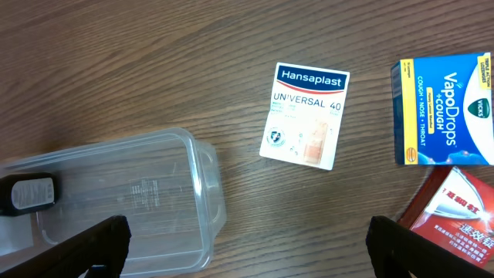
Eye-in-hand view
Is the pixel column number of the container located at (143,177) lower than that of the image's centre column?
yes
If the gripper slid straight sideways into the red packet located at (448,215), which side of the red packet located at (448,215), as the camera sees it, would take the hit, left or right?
left
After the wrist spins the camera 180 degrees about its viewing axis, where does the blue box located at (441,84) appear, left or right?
left
